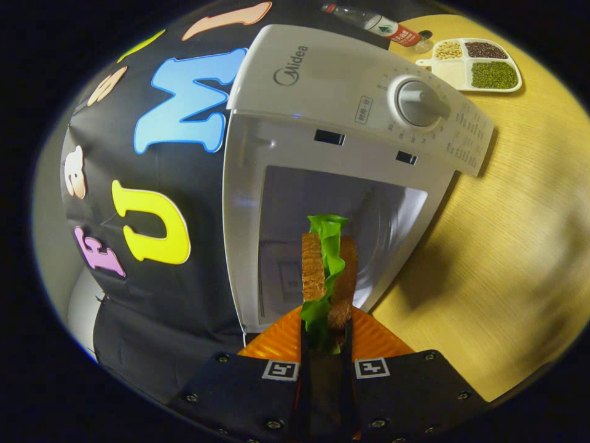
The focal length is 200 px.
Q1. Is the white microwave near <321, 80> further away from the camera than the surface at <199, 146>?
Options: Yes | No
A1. No

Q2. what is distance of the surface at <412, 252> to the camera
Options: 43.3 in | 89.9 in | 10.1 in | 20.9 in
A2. 10.1 in

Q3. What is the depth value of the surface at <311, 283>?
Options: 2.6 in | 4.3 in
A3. 4.3 in

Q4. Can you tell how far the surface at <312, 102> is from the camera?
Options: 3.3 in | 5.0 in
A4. 3.3 in

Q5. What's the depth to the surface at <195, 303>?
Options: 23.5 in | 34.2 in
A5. 23.5 in

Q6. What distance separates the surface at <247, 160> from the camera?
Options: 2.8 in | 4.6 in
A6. 4.6 in

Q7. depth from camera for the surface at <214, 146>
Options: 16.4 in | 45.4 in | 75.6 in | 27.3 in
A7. 16.4 in

